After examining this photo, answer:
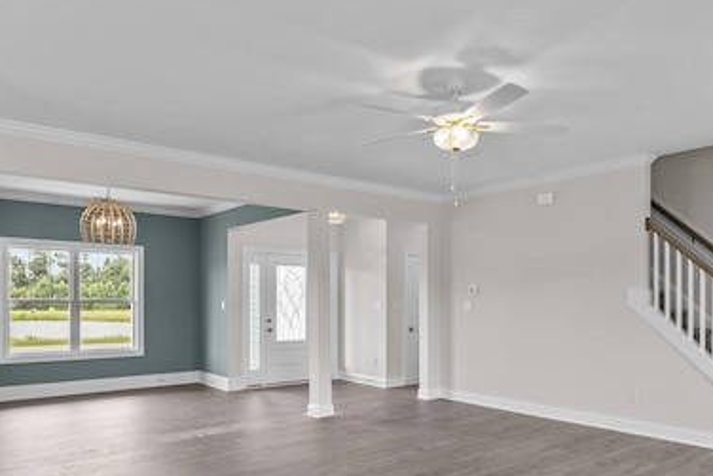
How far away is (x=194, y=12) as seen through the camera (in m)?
3.04

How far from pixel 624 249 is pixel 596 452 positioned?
2061mm

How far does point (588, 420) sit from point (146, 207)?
269 inches

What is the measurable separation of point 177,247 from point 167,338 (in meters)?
1.41

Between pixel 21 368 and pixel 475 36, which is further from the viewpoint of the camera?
pixel 21 368

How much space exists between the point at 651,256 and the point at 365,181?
3.22m

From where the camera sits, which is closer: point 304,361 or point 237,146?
point 237,146

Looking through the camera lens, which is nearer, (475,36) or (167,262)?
(475,36)

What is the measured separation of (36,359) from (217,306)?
2386 millimetres

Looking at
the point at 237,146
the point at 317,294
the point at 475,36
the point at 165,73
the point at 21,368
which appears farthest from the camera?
the point at 21,368

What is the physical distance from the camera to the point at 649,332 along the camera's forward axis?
5.26 m

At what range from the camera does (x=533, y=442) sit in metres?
5.04

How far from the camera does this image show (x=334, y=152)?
220 inches

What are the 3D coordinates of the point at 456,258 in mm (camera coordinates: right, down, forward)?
(1321, 286, 7506)

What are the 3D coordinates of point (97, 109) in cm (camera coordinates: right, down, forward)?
(-183, -90, 453)

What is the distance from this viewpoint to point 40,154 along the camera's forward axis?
16.6 ft

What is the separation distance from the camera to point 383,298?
9.00 m

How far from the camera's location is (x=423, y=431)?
18.4ft

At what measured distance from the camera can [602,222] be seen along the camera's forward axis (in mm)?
5807

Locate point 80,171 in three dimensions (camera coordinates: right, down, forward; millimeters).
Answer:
(-2263, -524, 5215)

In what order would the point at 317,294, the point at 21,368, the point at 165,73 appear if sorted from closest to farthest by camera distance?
the point at 165,73
the point at 317,294
the point at 21,368

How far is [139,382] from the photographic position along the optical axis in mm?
8865

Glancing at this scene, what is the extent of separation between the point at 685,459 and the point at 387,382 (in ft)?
16.0
